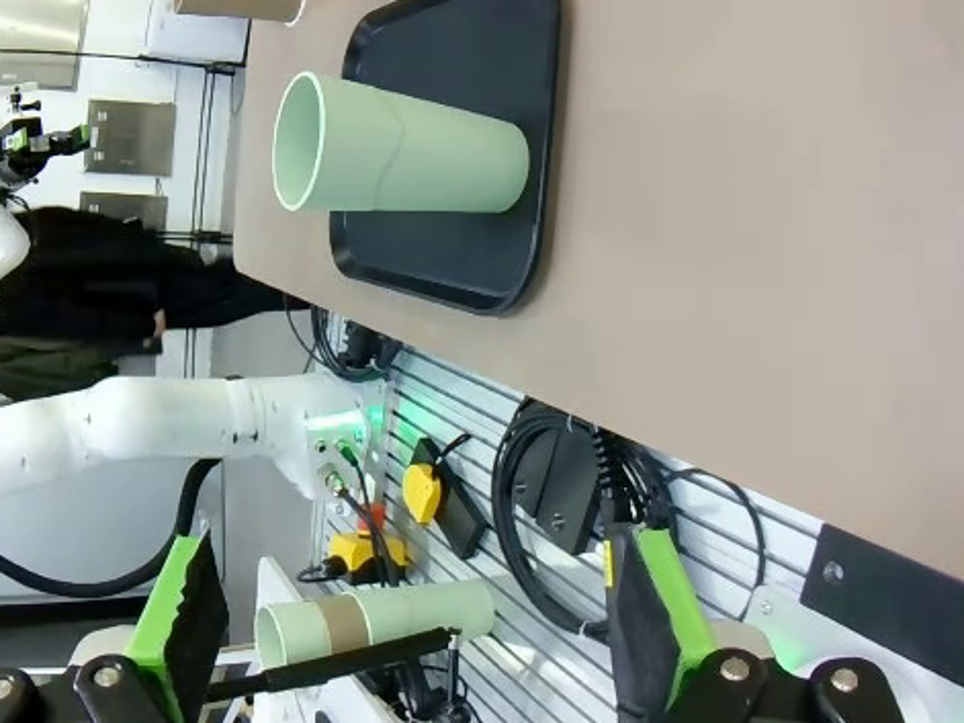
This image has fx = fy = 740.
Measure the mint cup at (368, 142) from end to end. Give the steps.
Actual size ≈ 17.2 cm
Edge pixels: (275, 141), (526, 144)
Size in the image = √((526 - 275)² + (144 - 141)²) = 251 px
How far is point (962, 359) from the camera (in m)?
0.24
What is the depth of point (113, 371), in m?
3.86
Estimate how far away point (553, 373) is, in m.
0.48
